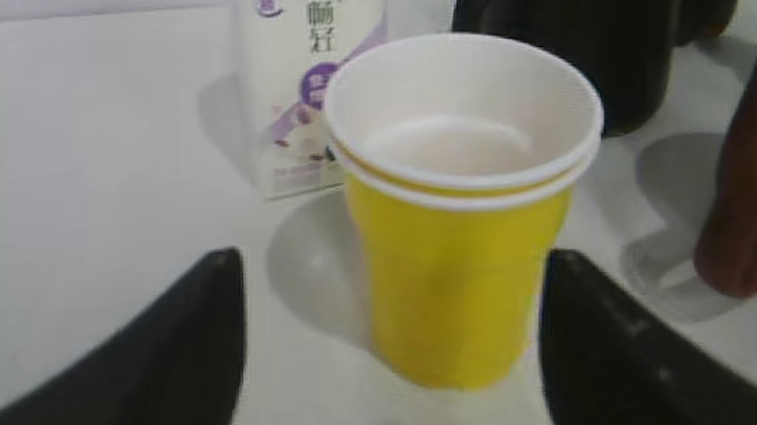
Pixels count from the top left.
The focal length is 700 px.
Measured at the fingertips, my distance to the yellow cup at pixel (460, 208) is 40 mm.
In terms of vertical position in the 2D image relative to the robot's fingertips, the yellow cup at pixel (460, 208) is further up.
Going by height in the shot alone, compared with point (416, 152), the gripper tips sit lower.
